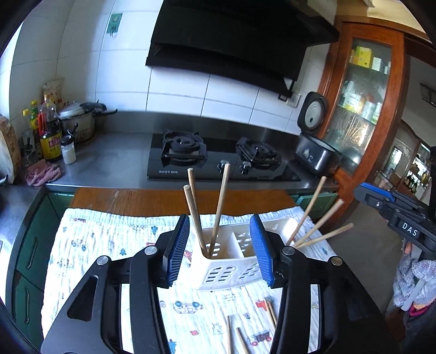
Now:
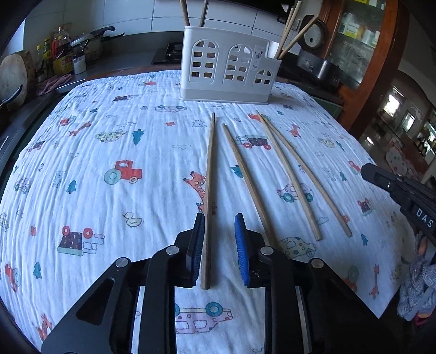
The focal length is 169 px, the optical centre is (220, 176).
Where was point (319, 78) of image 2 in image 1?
[317, 170]
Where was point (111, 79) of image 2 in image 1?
[106, 218]
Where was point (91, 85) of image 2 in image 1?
[85, 221]
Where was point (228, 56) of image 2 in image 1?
[245, 269]
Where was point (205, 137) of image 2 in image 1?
[224, 343]
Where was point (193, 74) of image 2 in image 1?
[207, 280]
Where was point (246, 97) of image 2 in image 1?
[254, 280]
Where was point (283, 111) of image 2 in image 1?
hidden
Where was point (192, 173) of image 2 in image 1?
out of view
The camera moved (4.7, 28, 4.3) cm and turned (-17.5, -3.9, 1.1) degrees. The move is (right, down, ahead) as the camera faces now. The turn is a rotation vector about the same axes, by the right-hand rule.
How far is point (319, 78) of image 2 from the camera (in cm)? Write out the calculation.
Match in image 1: (317, 170)
Lens distortion: too large to triangulate
Estimated depth ≈ 76.3 cm
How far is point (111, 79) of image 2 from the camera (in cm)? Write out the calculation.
Match in image 1: (106, 218)
Lens distortion: too large to triangulate
Estimated depth ≈ 34.9 cm
